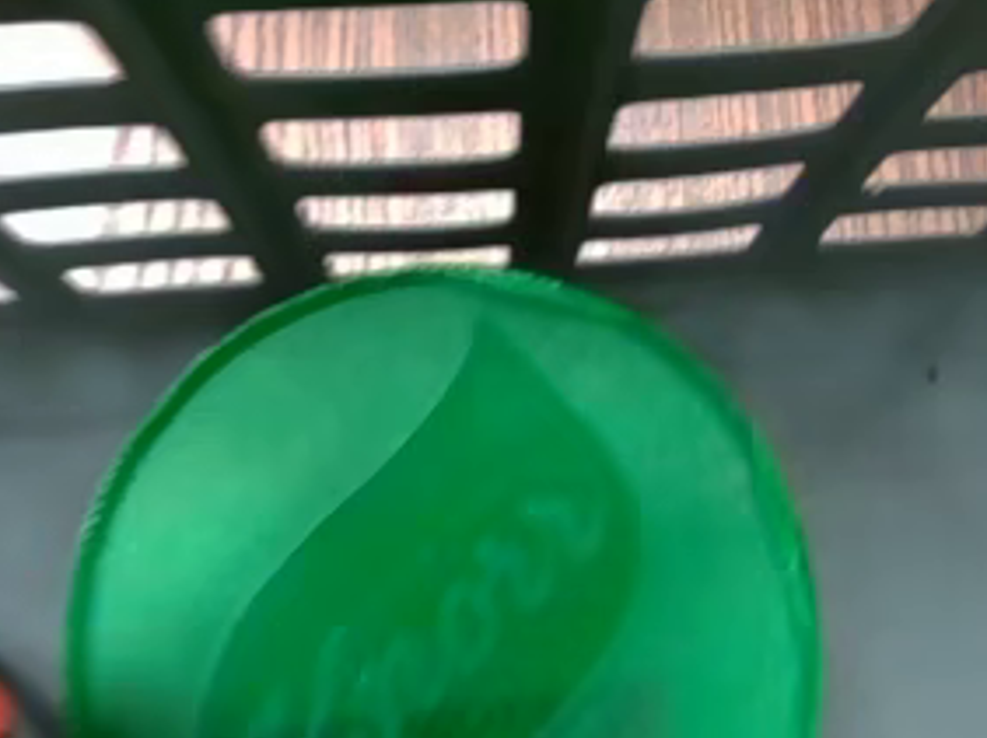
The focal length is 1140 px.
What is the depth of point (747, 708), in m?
0.10
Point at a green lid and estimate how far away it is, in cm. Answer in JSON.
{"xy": [446, 662], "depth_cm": 9.9}
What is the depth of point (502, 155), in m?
0.13
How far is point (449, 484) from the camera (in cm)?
10.2
